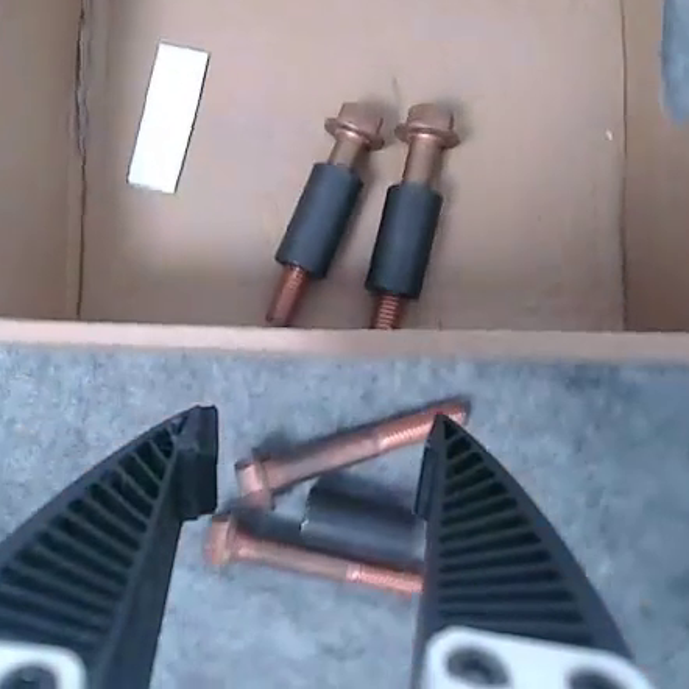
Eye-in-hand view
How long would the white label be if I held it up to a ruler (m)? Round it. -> ~0.05 m
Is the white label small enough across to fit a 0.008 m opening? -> no
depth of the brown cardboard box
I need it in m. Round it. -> ~0.21 m
